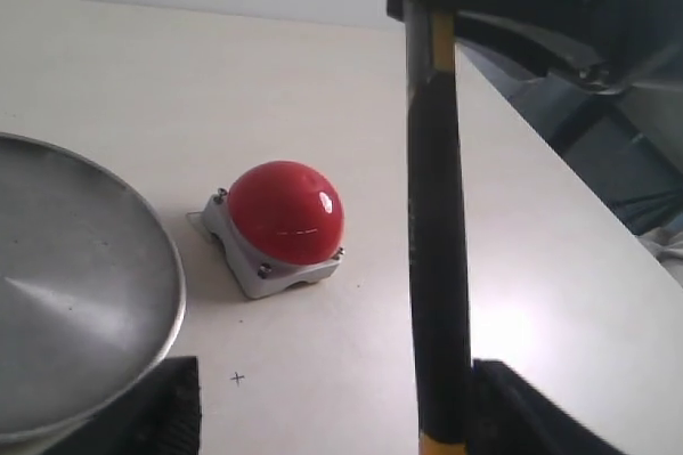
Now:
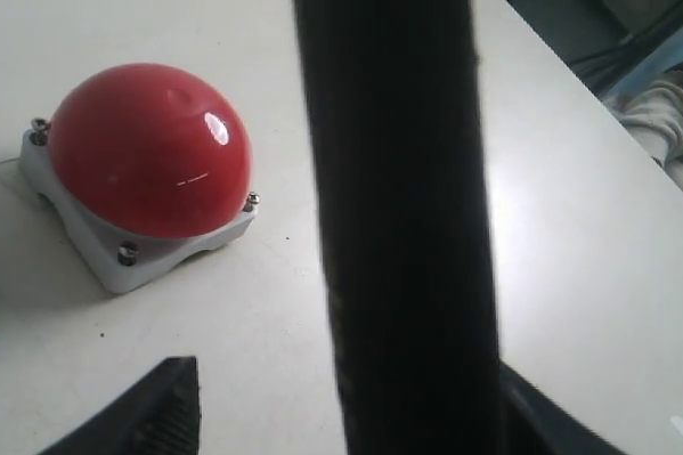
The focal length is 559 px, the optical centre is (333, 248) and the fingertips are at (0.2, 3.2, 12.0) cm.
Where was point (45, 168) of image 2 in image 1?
[220, 215]
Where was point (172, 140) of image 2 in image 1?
[300, 204]
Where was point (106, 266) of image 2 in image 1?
[250, 277]
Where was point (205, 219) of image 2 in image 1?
[312, 257]
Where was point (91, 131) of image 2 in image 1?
[255, 194]
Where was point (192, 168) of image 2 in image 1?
[308, 223]
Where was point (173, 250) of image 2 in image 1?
[289, 274]
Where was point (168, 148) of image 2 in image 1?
[297, 209]
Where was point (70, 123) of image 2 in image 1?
[241, 189]
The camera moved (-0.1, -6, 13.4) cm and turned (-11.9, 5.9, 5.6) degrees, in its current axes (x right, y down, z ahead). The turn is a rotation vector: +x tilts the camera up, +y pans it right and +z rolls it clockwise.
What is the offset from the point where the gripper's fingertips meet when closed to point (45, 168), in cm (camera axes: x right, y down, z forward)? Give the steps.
In image 1: (220, 215)
Lens distortion: small
With the camera's turn undone = (220, 215) rotated by (11.9, -5.9, -5.6) degrees = (145, 108)
Shift in x = 145 - 45 = 100 px
Pixels from centre = 145 - 333 = -188 px
Depth = (focal length · move right - pixels from centre · move ahead) / shift = (559 · (-0.1) - (-188) · 13.4) / 100 = (-55.9 - (-2519.2)) / 100 = 2463.3 / 100 = 24.6 cm
Right of the camera ≈ -12.5 cm
Down from the camera ≈ -3.5 cm
From the fingertips = (right, down, depth) - fingertips = (-12.5, -3.5, 24.6) - (0.2, 3.2, 12.0) = (-12.7, -6.7, 12.6) cm
Between the fingers? no
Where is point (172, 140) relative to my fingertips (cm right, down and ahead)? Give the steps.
In image 1: (300, 204)
Lens distortion: small
With the camera's turn undone = (300, 204) rotated by (11.9, -5.9, -5.6) degrees = (229, 89)
Shift in x = 229 - 172 = 57 px
Pixels from centre = 229 - 333 = -104 px
Depth = (focal length · move right - pixels from centre · move ahead) / shift = (559 · (-0.1) - (-104) · 13.4) / 57 = (-55.9 - (-1393.6)) / 57 = 1337.7 / 57 = 23.5 cm
Right of the camera ≈ -6.7 cm
Down from the camera ≈ -4.4 cm
From the fingertips = (right, down, depth) - fingertips = (-6.7, -4.4, 23.5) - (0.2, 3.2, 12.0) = (-6.9, -7.6, 11.5) cm
Between the fingers? no
